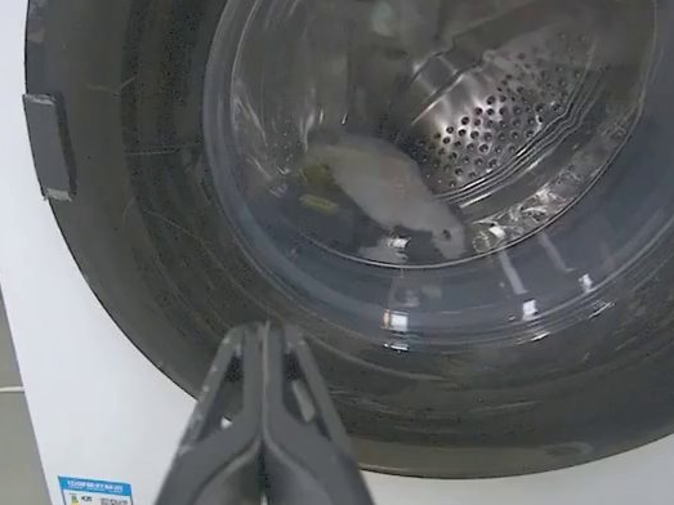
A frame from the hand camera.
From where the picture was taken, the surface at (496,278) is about 46.2 centimeters away.
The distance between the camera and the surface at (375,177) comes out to 44.3 centimeters.
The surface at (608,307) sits 42.9 centimeters from the camera.
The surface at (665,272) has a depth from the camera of 41.9 centimeters.
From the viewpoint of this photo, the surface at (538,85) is 41.4 centimeters away.
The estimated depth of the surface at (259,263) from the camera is 44.5 centimeters.
